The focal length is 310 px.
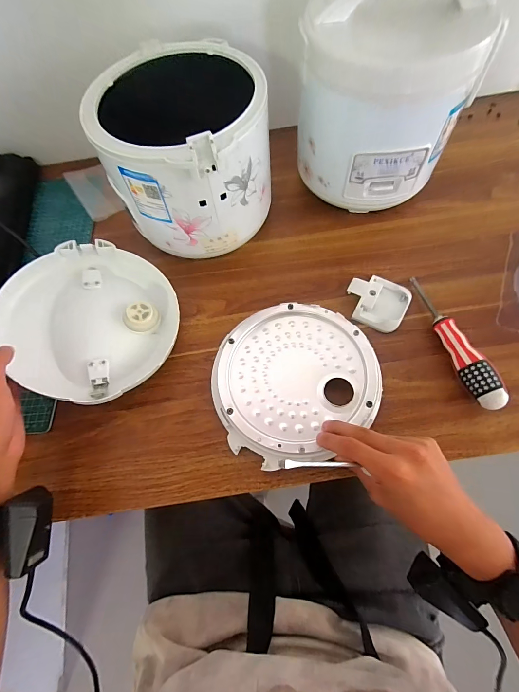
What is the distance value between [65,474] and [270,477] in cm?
23.9

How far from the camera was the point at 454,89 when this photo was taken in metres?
0.342

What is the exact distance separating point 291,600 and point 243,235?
1.540 ft

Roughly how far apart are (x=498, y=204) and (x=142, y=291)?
1.810 feet

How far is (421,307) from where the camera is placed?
41.6cm

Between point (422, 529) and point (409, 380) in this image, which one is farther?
point (409, 380)

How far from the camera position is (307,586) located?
402 millimetres

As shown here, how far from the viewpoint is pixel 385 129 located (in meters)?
0.385

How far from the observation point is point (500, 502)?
50.07 inches

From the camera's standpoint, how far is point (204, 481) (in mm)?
353

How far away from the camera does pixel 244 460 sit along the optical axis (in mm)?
357

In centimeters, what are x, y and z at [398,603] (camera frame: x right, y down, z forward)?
(17.6, 32.7, 39.8)

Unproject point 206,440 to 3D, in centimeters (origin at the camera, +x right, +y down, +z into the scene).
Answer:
(-6.3, 11.2, 37.3)

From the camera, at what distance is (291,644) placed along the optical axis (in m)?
0.358

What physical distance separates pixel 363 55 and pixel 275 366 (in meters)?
0.358

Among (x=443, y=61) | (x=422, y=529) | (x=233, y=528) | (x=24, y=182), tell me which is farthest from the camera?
(x=24, y=182)

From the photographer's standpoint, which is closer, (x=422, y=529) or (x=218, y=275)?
(x=422, y=529)

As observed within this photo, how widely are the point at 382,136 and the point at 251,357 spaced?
319 mm

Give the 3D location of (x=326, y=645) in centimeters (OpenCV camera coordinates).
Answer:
(7.6, 34.0, 35.6)

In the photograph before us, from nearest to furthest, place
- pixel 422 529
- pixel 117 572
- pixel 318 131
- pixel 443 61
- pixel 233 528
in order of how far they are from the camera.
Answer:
pixel 422 529 → pixel 443 61 → pixel 318 131 → pixel 233 528 → pixel 117 572

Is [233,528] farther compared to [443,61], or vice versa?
[233,528]

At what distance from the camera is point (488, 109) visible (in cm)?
58.2

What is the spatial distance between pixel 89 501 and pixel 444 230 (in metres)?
0.595
